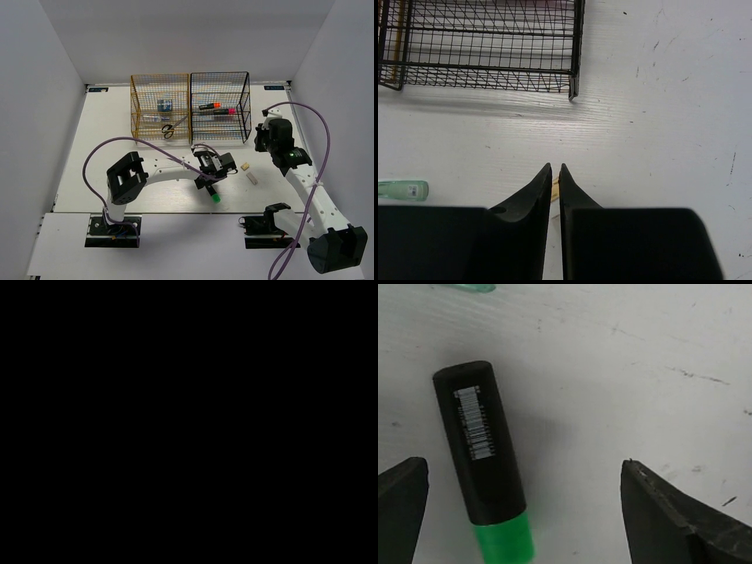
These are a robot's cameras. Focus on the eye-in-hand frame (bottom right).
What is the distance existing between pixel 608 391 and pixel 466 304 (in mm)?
75

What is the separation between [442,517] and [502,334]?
0.095 m

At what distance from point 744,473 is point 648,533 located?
0.161 metres

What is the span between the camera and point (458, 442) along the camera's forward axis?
175mm

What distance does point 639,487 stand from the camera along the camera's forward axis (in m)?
0.121

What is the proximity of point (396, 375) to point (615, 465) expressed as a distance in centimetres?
11.5

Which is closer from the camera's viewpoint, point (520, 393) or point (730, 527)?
point (730, 527)

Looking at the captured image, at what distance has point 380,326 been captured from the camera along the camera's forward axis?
155mm

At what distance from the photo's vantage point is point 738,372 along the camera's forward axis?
21.5 cm

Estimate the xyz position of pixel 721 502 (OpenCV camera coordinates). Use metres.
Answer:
(0.092, 0.046, 0.257)

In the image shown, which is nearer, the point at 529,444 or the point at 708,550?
the point at 708,550

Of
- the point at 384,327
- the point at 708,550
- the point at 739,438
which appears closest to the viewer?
the point at 708,550

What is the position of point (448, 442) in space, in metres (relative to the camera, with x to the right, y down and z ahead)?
(-0.052, 0.008, 0.187)

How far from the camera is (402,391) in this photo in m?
0.170

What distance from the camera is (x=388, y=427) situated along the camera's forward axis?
0.175 m

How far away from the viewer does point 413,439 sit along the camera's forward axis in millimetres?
181

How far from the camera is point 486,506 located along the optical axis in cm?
19.1

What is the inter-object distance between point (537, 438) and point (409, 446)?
0.057m

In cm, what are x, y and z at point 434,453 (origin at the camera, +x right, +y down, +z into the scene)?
(-5.8, 1.3, 18.7)

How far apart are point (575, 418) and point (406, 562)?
0.101 meters

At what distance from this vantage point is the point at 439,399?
0.552 ft

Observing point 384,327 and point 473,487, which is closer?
point 384,327

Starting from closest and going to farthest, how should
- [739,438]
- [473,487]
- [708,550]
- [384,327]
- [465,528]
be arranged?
[708,550], [384,327], [473,487], [465,528], [739,438]
